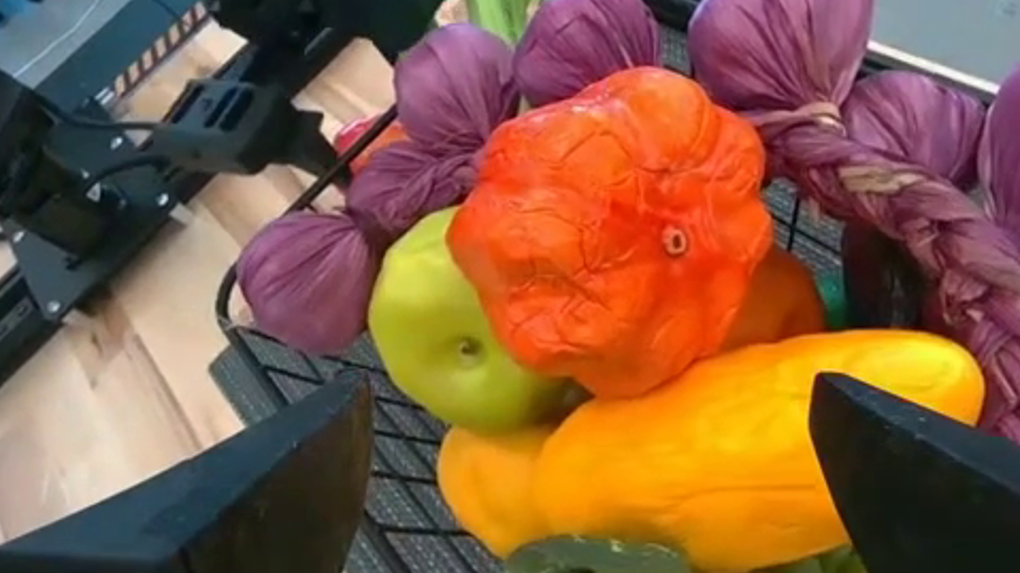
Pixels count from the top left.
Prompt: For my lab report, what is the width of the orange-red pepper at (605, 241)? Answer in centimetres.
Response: 7.4

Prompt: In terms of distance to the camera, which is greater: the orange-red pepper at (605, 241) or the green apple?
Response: green apple

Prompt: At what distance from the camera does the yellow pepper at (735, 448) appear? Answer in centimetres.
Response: 16.1

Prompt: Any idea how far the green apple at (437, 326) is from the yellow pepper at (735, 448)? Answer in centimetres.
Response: 9.0

